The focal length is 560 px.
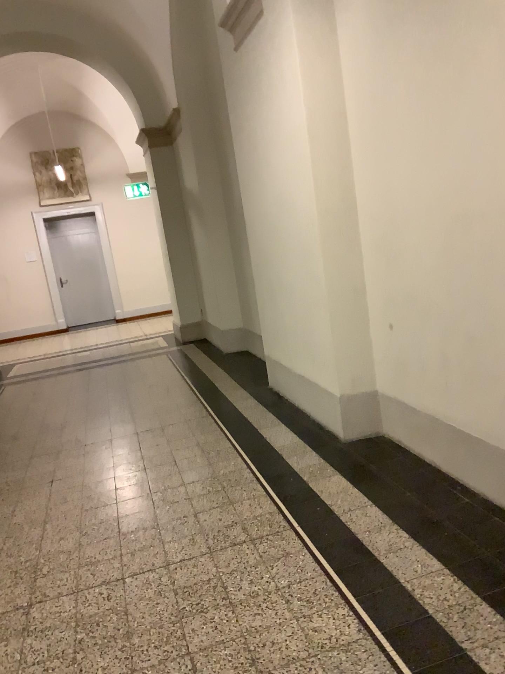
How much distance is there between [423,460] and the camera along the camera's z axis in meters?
3.15

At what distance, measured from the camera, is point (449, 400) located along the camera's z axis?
288 centimetres

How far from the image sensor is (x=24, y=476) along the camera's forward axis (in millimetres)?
3848

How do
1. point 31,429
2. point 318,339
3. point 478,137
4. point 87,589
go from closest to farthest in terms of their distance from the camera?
point 478,137
point 87,589
point 318,339
point 31,429

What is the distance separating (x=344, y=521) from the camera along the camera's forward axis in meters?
2.64

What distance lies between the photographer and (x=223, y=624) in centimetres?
208

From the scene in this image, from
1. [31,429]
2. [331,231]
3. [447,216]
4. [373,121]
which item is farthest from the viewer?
[31,429]

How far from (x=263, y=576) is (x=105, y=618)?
646 millimetres

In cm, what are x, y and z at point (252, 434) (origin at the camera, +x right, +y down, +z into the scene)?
(1, 74, 397)

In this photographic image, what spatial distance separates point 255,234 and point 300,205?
1.18 metres

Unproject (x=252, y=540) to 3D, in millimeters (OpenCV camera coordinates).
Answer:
(6, 976, 2605)

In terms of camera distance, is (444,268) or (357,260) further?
(357,260)

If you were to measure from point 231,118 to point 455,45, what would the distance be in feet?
9.27

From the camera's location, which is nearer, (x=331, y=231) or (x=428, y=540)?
(x=428, y=540)

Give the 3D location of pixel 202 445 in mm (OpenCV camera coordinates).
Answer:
(-341, 805, 3914)

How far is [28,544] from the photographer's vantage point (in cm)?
290

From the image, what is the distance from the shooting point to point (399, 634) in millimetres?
1893

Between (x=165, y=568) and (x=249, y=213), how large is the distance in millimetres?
3137

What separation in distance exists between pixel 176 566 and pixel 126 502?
794 millimetres

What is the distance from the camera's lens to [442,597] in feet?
6.68

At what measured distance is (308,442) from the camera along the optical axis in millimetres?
3670

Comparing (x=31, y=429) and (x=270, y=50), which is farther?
(x=31, y=429)

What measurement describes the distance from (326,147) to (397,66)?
69cm
